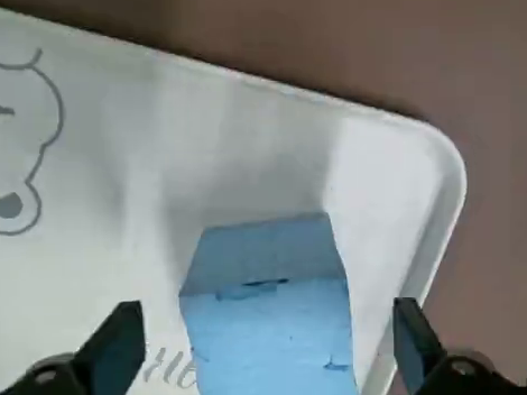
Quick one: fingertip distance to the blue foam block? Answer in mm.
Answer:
6 mm
